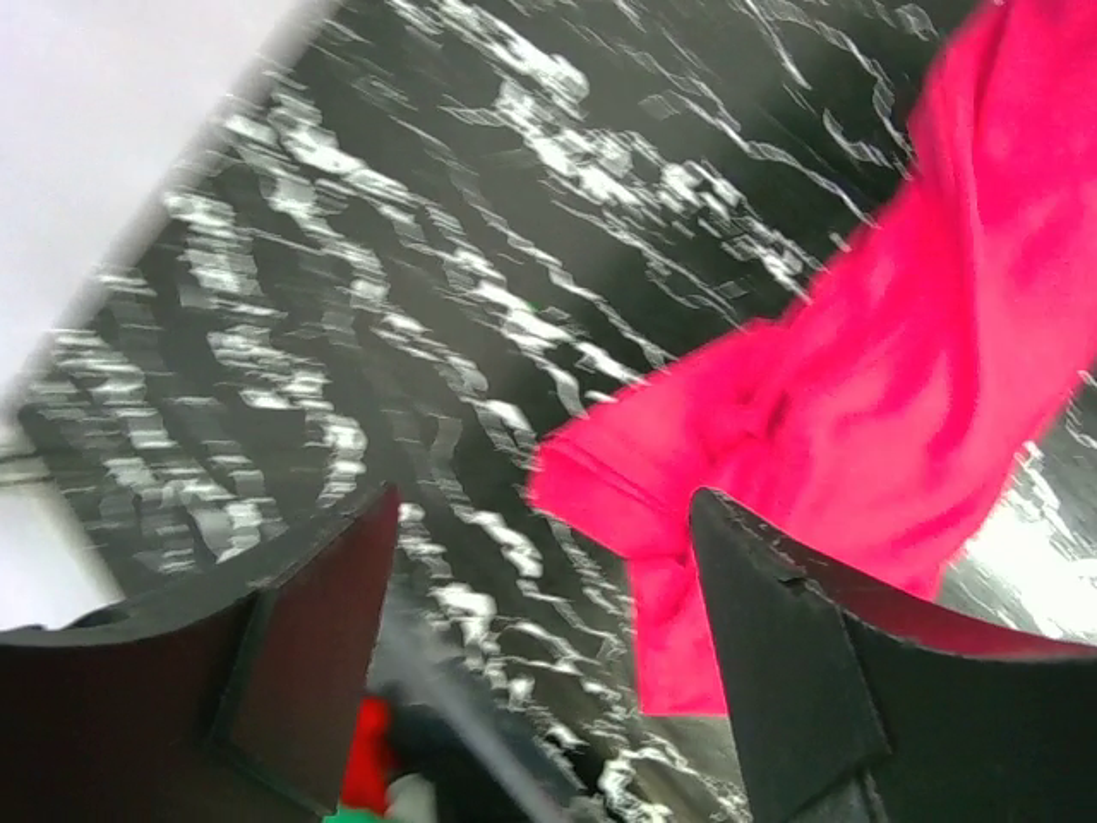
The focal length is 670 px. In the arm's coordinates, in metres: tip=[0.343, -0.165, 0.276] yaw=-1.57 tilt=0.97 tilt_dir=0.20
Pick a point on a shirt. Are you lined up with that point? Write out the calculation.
Shirt: at (875, 376)
Spot straight below the gripper: (669, 484)
Gap right in the image: about 0.108 m
Gap up in the image: about 0.057 m
Image right, in the arm's axes = (cos(yaw), sin(yaw)) = (cos(-1.57), sin(-1.57)) = (0.001, -1.000)
Image up, in the arm's axes = (-sin(yaw), cos(yaw)) = (1.000, 0.001)
Move = gap right * image right + gap up * image up = 0.108 * (0.001, -1.000) + 0.057 * (1.000, 0.001) = (0.057, -0.108) m
New position = tip + move = (0.343, -0.165) + (0.057, -0.108) = (0.400, -0.273) m
Distance to move = sqrt(0.057^2 + (-0.108)^2) = 0.122 m
Lined up (within 0.02 m)? 0.122 >= 0.02, so no
